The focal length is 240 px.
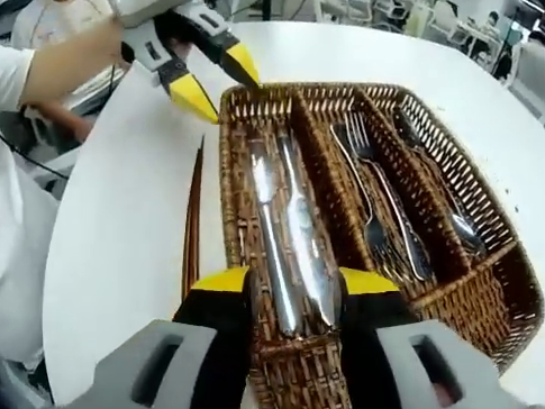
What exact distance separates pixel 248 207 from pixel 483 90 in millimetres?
530

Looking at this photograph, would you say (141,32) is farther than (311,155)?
No

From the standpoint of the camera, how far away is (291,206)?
7.88 inches

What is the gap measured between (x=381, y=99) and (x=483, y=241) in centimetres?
20.5

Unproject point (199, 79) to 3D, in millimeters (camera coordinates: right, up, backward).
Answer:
(-110, 178, -301)

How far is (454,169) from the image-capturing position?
0.660 feet

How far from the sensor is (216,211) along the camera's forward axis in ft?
0.674

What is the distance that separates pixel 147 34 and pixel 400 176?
0.849ft

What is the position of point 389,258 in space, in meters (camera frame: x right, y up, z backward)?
(0.094, -0.048, -0.176)

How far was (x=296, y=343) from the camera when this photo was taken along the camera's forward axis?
119mm

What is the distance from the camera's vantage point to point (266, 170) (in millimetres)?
217

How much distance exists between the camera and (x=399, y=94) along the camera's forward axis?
0.242 meters

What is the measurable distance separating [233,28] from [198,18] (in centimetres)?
33.1

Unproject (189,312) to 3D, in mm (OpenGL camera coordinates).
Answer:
(-31, -41, -79)

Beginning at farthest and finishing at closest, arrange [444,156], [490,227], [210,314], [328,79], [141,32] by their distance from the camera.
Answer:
1. [328,79]
2. [444,156]
3. [490,227]
4. [141,32]
5. [210,314]

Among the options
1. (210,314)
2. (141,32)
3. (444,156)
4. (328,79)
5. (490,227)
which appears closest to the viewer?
(210,314)

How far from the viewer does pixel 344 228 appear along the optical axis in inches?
6.72

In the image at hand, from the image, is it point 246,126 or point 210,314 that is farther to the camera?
point 246,126

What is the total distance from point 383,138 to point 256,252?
168 mm

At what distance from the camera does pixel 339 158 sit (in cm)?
22.3

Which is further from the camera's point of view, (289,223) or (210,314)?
(289,223)

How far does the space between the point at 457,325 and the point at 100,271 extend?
0.318 metres

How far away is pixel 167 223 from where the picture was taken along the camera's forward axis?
0.201 m
